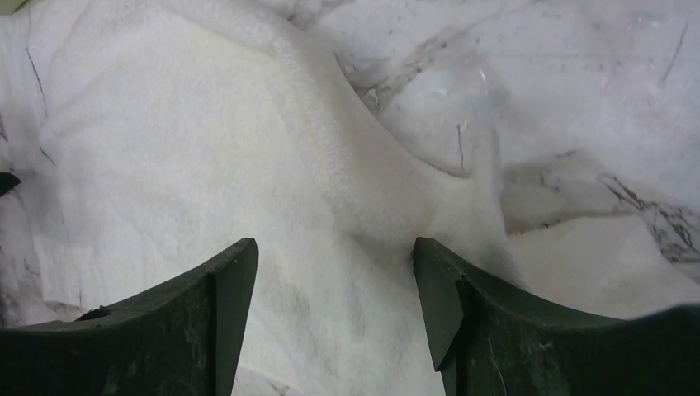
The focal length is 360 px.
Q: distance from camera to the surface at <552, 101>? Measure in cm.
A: 15.1 cm
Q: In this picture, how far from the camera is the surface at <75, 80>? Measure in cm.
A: 31.3 cm
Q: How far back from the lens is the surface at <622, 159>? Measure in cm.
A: 14.3 cm
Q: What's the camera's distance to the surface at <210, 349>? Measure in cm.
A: 9.8 cm
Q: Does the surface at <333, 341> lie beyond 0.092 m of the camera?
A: Yes
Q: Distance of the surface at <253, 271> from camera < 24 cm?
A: Yes
